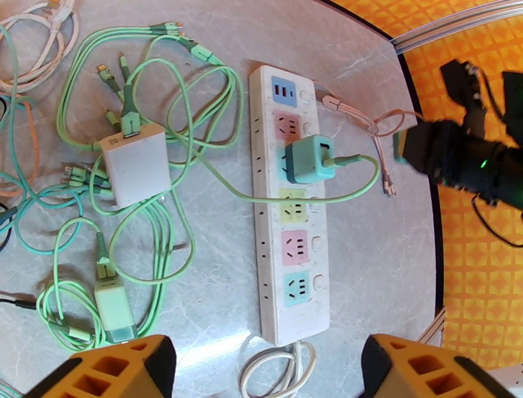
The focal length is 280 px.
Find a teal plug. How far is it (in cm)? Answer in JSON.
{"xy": [307, 154], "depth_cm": 24.9}
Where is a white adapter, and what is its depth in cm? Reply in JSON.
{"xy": [136, 162], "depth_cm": 18.3}
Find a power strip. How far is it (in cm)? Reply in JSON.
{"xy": [291, 231], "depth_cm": 27.4}
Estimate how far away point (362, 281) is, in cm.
37.8
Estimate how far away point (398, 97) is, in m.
0.505
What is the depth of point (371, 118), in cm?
42.7
